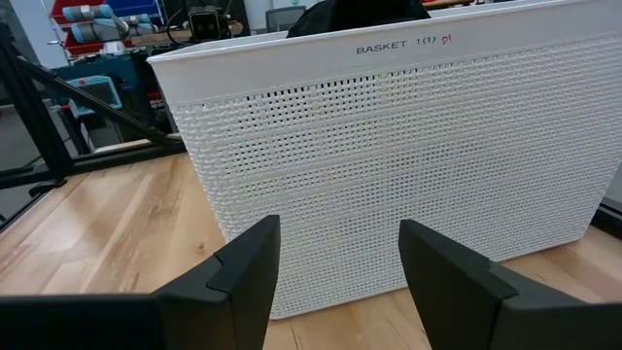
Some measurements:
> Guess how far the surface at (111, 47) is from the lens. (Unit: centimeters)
228.1 centimeters.
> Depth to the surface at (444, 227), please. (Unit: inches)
Somewhere near 10.0 inches.
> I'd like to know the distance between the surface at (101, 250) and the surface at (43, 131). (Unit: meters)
About 0.393 meters apart.
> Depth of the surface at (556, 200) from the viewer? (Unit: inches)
10.6 inches, roughly.
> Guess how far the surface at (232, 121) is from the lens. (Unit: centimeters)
It's roughly 17.6 centimeters from the lens.
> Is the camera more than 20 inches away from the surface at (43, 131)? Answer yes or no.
Yes.
